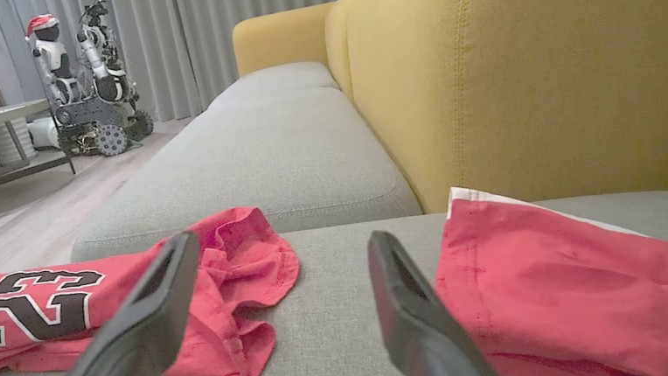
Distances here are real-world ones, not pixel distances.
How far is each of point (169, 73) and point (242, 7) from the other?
814 millimetres

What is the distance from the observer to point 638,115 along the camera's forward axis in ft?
1.820

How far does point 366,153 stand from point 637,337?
0.622 m

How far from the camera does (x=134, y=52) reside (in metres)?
3.457

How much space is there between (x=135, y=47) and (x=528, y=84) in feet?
11.841

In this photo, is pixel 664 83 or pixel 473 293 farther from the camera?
pixel 664 83

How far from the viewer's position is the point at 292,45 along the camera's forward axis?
107.39 inches

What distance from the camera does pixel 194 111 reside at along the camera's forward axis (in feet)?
11.951

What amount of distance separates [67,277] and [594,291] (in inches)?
13.97

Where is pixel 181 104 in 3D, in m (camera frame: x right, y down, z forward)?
(-1.308, -0.719, 3.618)

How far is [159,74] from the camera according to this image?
3.529m

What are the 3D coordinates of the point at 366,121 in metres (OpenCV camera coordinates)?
(0.084, -0.177, 1.185)

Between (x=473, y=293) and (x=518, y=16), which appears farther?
(x=518, y=16)

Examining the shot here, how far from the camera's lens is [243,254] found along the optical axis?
1.325 feet

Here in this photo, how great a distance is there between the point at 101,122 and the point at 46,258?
173.9cm

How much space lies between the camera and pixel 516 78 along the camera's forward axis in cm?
53.0

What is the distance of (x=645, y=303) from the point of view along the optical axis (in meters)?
0.223

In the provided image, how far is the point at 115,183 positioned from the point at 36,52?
6.082 feet

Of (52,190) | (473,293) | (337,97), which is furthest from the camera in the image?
(52,190)

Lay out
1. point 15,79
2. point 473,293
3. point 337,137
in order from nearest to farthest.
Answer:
point 473,293 < point 337,137 < point 15,79

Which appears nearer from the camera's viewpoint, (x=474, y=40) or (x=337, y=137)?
(x=474, y=40)

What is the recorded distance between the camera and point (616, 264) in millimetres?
266

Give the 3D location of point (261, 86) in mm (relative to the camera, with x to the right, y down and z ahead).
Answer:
(-320, -449, 1909)
